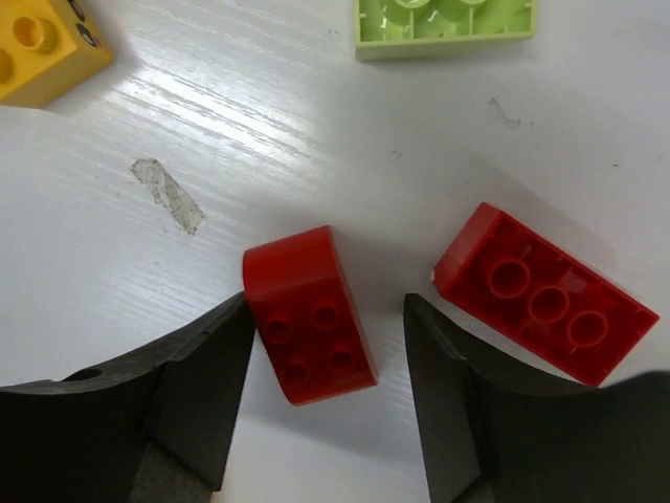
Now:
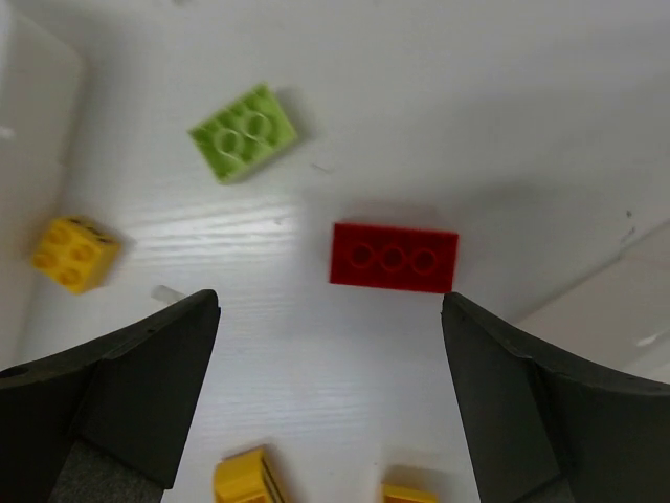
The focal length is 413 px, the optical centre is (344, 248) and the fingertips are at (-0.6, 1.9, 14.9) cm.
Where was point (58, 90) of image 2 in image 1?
out of view
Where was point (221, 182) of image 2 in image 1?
[350, 43]
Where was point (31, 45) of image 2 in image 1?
out of view
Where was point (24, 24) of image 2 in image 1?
out of view
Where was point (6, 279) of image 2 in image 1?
out of view
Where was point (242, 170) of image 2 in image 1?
[392, 42]
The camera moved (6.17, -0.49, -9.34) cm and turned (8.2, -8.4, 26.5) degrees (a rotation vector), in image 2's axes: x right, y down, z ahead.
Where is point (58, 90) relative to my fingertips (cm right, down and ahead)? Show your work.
In image 1: out of view, so can't triangulate
Depth ~ 20.5 cm
Right of the camera ~ -14.5 cm
Down from the camera ~ -8.0 cm
Offset = (right, down, depth) - fingertips = (-14.5, -8.0, 20.5) - (-0.6, 1.9, 14.9) = (-13.9, -9.9, 5.6) cm
Would closing now pinch that exact spot? no
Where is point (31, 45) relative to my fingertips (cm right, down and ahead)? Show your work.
In image 1: out of view, so can't triangulate
Depth ~ 18.0 cm
Right of the camera ~ -13.8 cm
Down from the camera ~ -9.0 cm
Offset = (right, down, depth) - fingertips = (-13.8, -9.0, 18.0) - (-0.6, 1.9, 14.9) = (-13.2, -10.9, 3.1) cm
Would closing now pinch that exact spot? no
